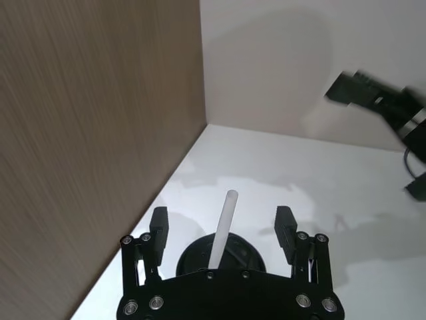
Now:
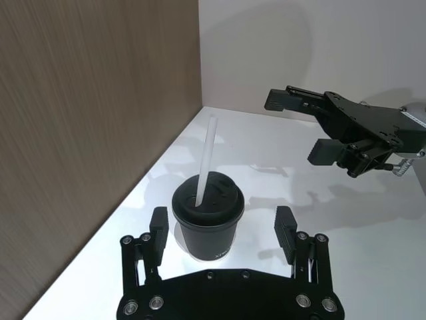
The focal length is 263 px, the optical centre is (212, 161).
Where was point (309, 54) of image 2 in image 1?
[329, 68]
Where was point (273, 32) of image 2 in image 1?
[287, 43]
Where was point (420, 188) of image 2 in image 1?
out of view
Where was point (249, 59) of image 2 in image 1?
[260, 74]
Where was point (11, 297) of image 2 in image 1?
out of view
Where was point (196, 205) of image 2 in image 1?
hidden
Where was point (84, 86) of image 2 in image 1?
[63, 130]
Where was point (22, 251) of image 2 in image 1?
out of view
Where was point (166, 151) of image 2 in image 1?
[168, 181]
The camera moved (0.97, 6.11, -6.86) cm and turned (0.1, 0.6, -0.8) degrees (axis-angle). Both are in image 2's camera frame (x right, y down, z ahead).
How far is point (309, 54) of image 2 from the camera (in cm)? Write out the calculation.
Match in image 1: (329, 68)
Lens distortion: small
Without the rotation = (329, 68) rotated by (-0.1, -0.6, 0.8) degrees = (327, 71)
Disparity in x = 327 − 309 = 18 px
Pixels from centre = 327 − 212 = 115 px
Depth = (focal length × move right − pixels from centre × move ahead) / disparity = (263 × 0.97 − 115 × (-6.86)) / 18 = (255.11 − (-788.9)) / 18 = 1044.01 / 18 = 58.0 cm
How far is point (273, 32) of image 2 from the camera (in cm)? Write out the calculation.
Match in image 1: (287, 43)
Lens distortion: small
Without the rotation = (287, 43) rotated by (-0.1, -0.6, 0.8) degrees = (286, 45)
Disparity in x = 286 − 273 = 13 px
Pixels from centre = 286 − 212 = 74 px
Depth = (focal length × move right − pixels from centre × move ahead) / disparity = (263 × 0.97 − 74 × (-6.86)) / 13 = (255.11 − (-507.64)) / 13 = 762.75 / 13 = 58.7 cm
